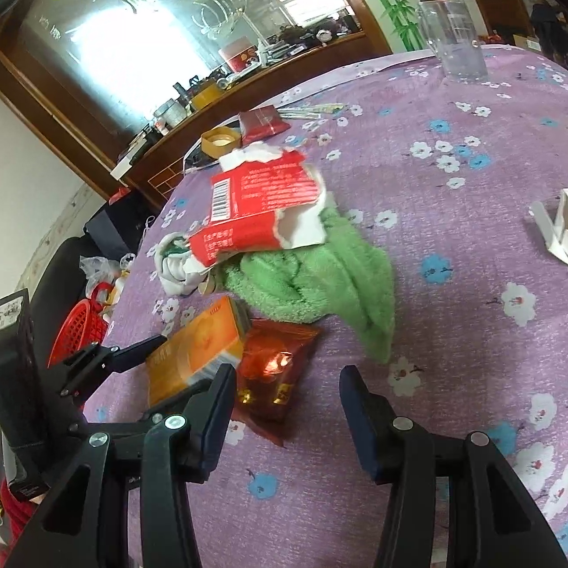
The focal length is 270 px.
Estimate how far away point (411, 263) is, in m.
0.159
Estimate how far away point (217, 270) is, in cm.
18.2
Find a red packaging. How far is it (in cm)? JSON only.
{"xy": [263, 123], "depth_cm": 40.7}
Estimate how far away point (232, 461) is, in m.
0.150
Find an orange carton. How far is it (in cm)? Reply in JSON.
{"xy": [192, 354], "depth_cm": 17.6}
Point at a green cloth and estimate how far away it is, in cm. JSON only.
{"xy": [343, 277], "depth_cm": 12.2}
